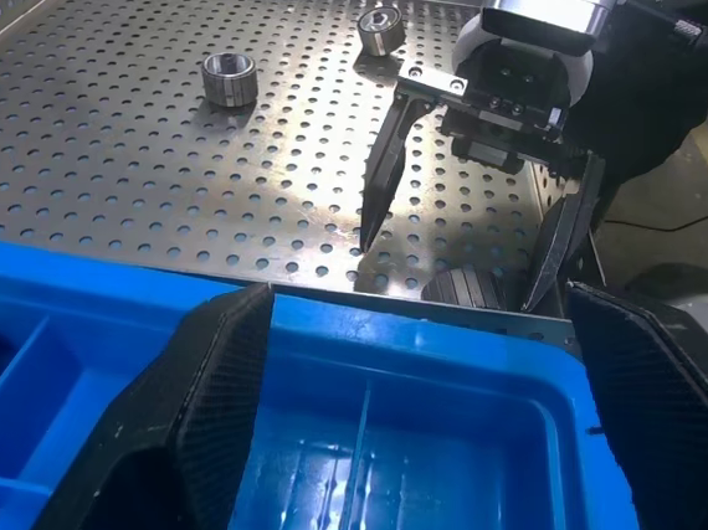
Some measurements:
**Question:** What is the distance between the camera and the surface at (222,302)? I need it in cm. Reply in plain English.
**Answer:** The surface at (222,302) has a depth from the camera of 9.1 centimetres.

**Question:** depth of the surface at (394,356)
I need it in cm. Reply in plain English.
**Answer:** The depth at the surface at (394,356) is 16.2 centimetres.

**Question:** Checking: how far is the surface at (250,431) from my camera right now? I need it in cm. Reply in plain English.
**Answer:** Along the camera's viewing axis, the surface at (250,431) is 8.6 centimetres out.

**Question:** Going by depth from the camera, is the surface at (600,350) the nearer one relative to the surface at (137,184)? Answer yes or no.
**Answer:** Yes

**Question:** What is the direct line distance between the surface at (137,184) and the surface at (394,356)? I need it in cm. Reply in plain English.
**Answer:** The straight-line distance between the surface at (137,184) and the surface at (394,356) is 20.1 centimetres.

**Question:** The surface at (222,149) and the surface at (258,322): which of them is farther from the lens? Reply in plain English.
**Answer:** Of the surface at (222,149) and the surface at (258,322), the more remote from the camera is the surface at (222,149).

